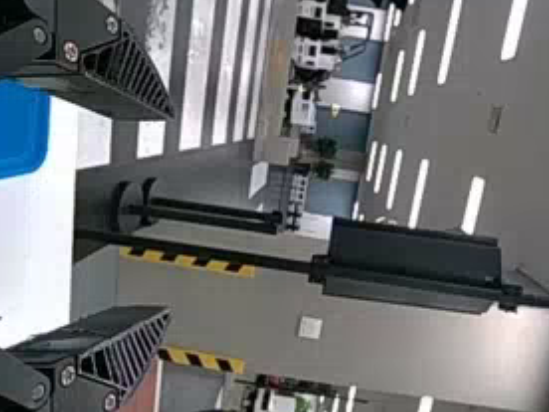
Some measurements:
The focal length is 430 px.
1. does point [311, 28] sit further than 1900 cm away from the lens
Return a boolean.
False
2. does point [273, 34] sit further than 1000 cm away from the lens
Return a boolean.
False
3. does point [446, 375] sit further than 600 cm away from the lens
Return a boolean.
False
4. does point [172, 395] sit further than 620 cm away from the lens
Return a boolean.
False
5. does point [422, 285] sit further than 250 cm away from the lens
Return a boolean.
False
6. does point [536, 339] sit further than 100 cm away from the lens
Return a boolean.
True
